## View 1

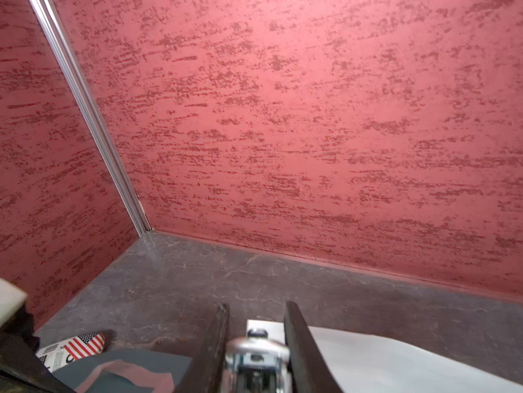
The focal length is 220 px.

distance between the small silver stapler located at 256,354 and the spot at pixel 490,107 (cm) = 45.6
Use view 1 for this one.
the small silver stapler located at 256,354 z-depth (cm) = 6.9
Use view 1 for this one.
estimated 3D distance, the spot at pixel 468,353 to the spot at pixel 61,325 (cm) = 82.8
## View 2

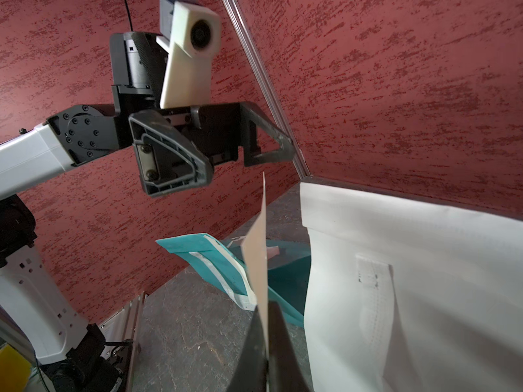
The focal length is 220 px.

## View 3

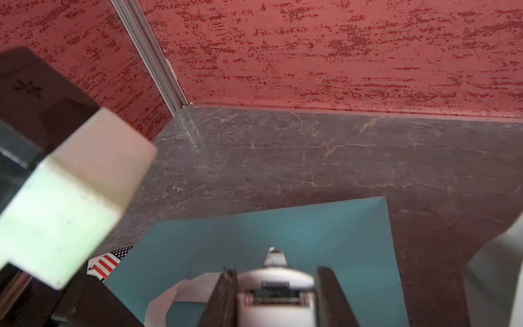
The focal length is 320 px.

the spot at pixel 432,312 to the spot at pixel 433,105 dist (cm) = 29.3
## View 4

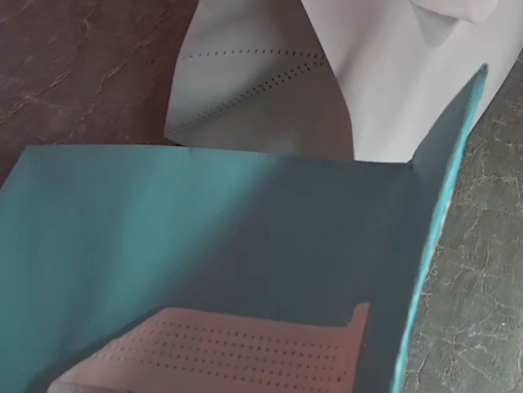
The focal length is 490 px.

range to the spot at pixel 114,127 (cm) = 36.7
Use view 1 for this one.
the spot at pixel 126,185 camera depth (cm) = 71.9
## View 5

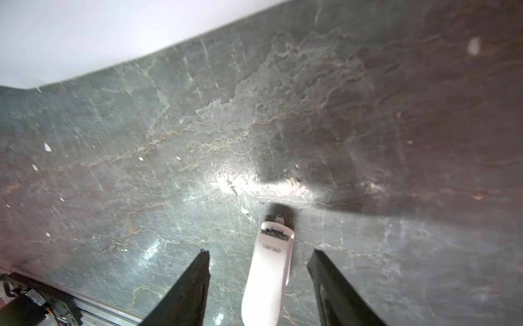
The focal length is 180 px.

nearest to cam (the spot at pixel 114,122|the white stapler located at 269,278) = white stapler located at 269,278
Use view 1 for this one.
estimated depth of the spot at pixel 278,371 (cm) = 6.3
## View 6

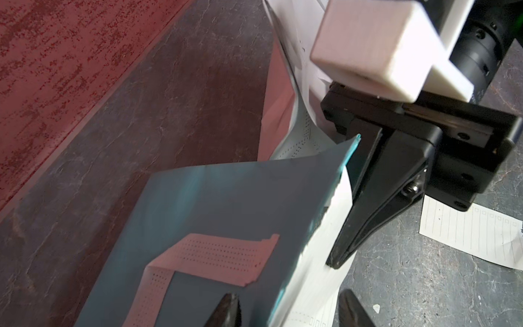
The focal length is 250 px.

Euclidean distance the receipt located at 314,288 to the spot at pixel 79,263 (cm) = 31.0
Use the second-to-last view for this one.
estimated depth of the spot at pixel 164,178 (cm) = 15.2
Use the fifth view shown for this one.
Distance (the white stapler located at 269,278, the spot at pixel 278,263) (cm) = 1.1
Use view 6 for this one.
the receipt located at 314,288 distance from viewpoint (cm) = 14.2
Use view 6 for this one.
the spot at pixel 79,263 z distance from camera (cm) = 32.4
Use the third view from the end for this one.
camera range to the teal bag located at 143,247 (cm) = 18.7
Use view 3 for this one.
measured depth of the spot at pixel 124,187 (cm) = 8.2
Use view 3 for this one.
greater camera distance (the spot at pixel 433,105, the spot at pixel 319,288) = spot at pixel 433,105
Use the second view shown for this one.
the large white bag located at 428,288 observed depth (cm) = 13.7
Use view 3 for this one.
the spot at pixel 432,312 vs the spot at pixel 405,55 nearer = spot at pixel 432,312
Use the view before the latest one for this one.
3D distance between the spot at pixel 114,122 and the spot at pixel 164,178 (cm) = 5.8
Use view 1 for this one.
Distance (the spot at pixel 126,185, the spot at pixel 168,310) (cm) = 42.2
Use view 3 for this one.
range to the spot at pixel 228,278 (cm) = 9.1
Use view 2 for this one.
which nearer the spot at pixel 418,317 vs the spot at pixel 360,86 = spot at pixel 418,317
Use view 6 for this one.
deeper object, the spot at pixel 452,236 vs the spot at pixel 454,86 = spot at pixel 452,236
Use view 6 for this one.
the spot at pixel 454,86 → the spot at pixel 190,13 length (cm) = 53.2
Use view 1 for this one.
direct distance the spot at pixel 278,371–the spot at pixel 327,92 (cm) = 40.7
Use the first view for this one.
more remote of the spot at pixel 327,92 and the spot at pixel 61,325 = spot at pixel 61,325
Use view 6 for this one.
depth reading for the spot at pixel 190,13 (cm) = 51.4
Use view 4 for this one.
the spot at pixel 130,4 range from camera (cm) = 41.1
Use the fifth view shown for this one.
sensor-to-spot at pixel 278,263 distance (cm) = 11.2
